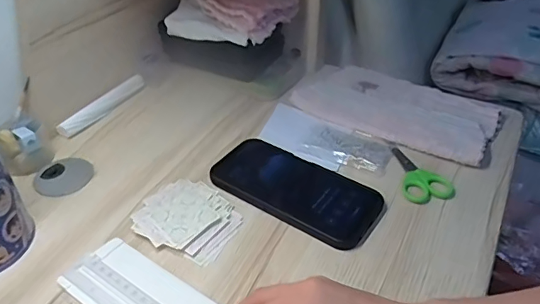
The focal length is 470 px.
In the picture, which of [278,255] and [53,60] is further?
[53,60]

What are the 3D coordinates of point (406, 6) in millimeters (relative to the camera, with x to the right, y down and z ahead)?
(315, -334, 1086)

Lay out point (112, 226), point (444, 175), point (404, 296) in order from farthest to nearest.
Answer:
point (444, 175), point (112, 226), point (404, 296)

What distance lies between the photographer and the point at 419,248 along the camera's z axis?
16.36 inches

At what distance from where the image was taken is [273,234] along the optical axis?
431 millimetres

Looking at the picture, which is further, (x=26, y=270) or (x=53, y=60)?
(x=53, y=60)

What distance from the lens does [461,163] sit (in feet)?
1.660

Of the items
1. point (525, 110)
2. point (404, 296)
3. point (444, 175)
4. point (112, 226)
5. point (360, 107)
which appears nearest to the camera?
point (404, 296)

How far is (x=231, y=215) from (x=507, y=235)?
48.4 centimetres

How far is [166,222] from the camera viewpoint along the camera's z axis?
42.9 centimetres

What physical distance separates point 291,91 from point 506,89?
467mm

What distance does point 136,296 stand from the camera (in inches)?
14.74

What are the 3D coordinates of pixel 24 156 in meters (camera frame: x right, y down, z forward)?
(-0.259, 0.005, 0.498)

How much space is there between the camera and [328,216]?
1.425 feet

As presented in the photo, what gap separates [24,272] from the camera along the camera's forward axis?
15.66 inches

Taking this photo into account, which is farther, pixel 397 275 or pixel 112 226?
pixel 112 226

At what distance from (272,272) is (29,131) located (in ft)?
0.982

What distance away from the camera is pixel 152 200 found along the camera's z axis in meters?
0.454

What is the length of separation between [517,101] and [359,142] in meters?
0.485

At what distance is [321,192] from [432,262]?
11.7cm

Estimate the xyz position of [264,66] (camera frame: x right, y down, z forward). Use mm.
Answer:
(-8, -115, 635)

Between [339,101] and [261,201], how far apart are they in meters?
0.205

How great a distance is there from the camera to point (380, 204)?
0.447 m
